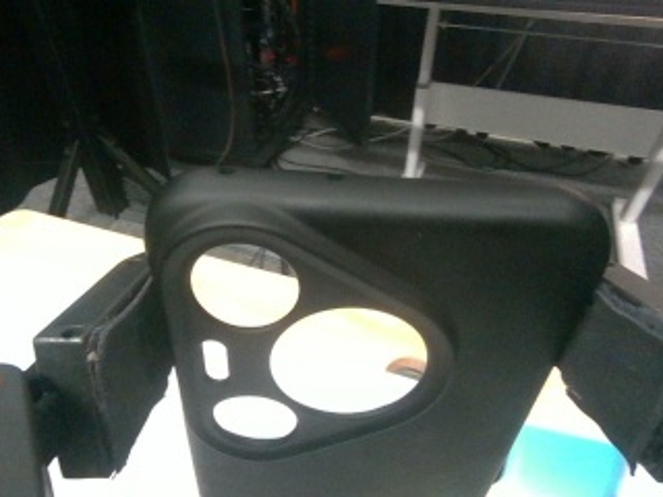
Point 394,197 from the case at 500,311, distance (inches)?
Straight line: 1.1 in.

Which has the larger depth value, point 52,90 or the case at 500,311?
Farther: point 52,90

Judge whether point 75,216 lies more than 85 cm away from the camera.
Yes

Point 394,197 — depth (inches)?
Somewhere near 2.9 in.

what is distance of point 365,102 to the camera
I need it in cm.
The camera is 161.5 cm from point 365,102.

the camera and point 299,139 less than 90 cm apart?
No

